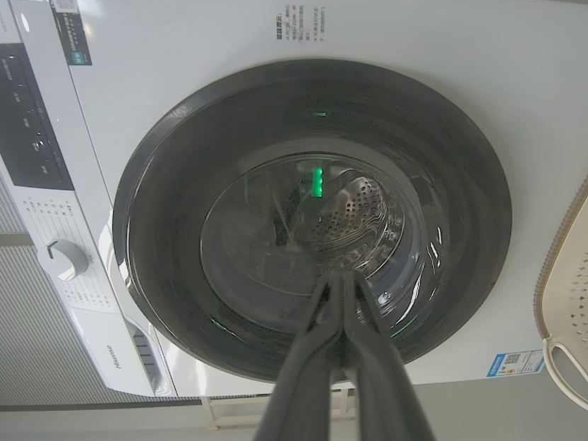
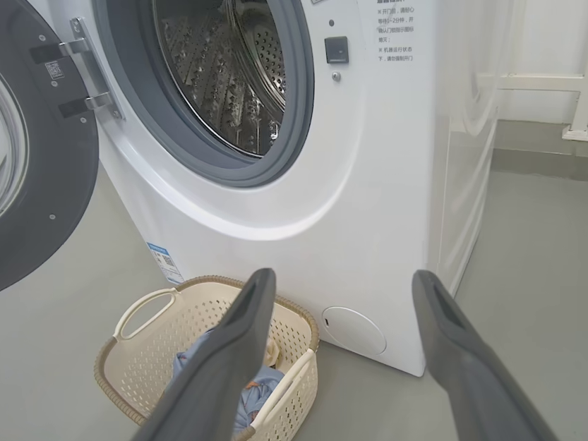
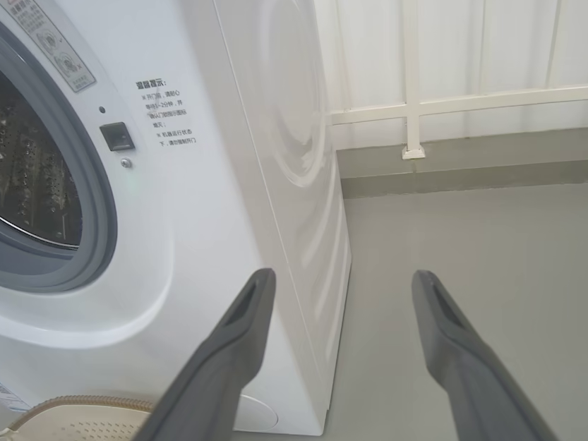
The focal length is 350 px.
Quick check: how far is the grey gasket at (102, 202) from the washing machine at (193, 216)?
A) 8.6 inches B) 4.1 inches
B
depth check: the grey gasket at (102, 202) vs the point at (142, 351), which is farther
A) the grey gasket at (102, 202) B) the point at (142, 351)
B
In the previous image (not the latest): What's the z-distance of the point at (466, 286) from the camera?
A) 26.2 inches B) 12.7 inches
A
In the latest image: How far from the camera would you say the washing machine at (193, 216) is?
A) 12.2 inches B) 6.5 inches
A
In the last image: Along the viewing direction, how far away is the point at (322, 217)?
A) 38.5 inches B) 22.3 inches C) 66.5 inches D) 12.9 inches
B
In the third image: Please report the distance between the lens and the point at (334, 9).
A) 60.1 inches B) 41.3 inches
B
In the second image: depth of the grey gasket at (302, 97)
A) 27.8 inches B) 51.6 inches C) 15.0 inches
C
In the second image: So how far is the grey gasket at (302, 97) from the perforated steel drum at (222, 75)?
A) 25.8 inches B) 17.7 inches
B
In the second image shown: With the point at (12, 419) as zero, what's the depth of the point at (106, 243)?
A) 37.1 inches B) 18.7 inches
B
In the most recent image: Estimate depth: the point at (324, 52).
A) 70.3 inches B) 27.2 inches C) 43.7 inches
C
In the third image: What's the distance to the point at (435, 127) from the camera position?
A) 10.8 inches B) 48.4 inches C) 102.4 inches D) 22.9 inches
B
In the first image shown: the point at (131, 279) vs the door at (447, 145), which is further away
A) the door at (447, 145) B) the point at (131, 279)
B
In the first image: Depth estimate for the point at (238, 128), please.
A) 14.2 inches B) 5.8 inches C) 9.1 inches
A
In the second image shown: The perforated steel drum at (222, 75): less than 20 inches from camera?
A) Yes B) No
B
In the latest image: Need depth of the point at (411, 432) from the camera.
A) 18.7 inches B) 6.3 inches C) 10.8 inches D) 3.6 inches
A
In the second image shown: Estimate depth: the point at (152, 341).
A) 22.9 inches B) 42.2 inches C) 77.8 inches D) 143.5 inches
A
